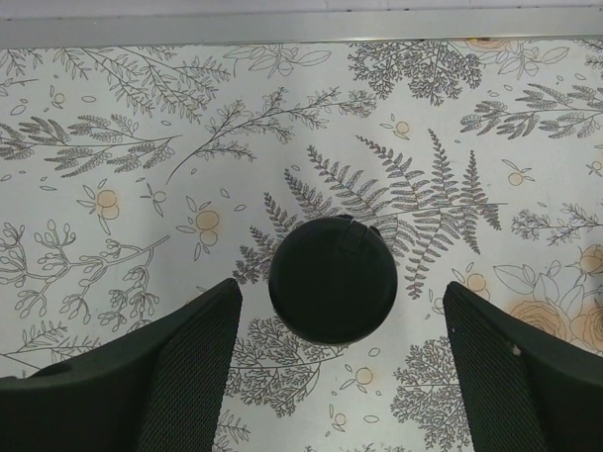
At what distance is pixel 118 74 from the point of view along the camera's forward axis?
10.44 inches

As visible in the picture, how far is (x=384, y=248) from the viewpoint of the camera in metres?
0.134

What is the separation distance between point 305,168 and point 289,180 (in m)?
0.011

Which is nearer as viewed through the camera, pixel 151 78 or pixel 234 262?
pixel 234 262

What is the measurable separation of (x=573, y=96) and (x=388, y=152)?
0.123 m

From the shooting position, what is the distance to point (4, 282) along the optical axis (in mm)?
247

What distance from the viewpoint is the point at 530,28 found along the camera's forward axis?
0.258m

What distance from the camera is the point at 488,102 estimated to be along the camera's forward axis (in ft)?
0.817

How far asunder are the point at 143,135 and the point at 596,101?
27.5cm

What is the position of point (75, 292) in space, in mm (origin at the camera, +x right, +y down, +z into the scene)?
(-121, 36, 244)

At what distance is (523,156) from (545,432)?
0.209 m

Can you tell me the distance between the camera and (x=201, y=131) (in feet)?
0.841

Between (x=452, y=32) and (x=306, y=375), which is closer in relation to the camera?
(x=306, y=375)

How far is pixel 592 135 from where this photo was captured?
241 millimetres

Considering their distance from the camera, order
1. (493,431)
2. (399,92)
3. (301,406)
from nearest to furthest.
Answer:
(493,431) < (301,406) < (399,92)

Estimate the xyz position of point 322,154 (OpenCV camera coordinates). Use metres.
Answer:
(0.013, -0.041, 0.249)

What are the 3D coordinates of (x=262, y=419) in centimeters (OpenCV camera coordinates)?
(-2.0, 10.3, 22.6)

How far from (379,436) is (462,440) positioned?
0.045m

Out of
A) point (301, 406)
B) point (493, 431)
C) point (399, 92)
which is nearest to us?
point (493, 431)

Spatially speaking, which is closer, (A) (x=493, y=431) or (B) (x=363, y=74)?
(A) (x=493, y=431)

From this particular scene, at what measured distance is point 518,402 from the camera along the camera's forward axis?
3.21 inches

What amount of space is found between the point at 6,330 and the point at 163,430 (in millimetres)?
203

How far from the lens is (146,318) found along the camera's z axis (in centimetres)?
23.9
